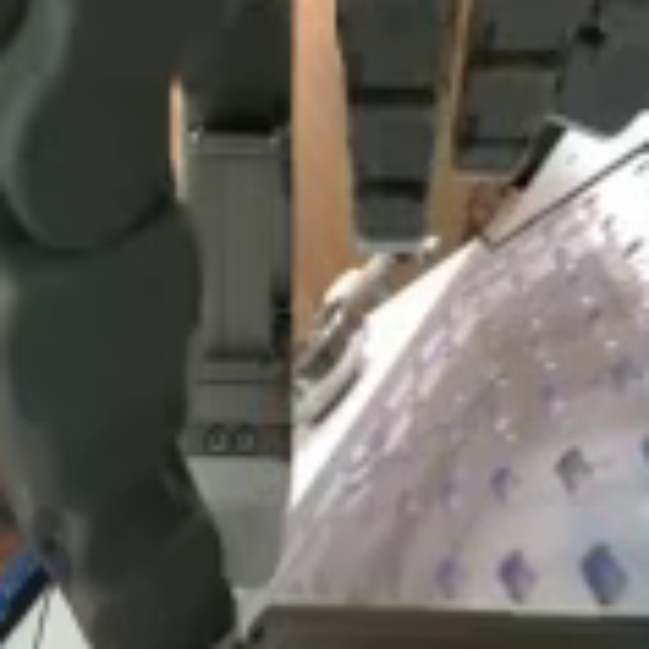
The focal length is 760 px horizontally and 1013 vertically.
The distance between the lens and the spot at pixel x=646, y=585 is 12 centimeters.
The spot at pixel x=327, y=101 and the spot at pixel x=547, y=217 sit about 302 centimeters from each other.
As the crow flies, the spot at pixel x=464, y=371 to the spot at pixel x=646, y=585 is 16 centimeters.
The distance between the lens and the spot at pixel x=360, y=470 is 30 centimeters.
